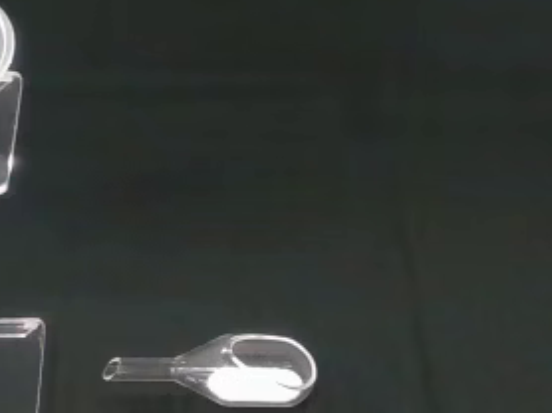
What's the range from the camera to the spot at pixel <12, 364>?
Answer: 24.3 inches
How far is the spot at pixel <306, 300> from me, looking through this camera?
Answer: 26.1 inches
What's the camera depth reading for the spot at pixel <40, 326>?
Answer: 25.0 inches
Guess how far the spot at pixel <497, 342> is from the lens.
Answer: 25.7 inches
The spot at pixel <60, 265> — depth?
Answer: 26.4 inches
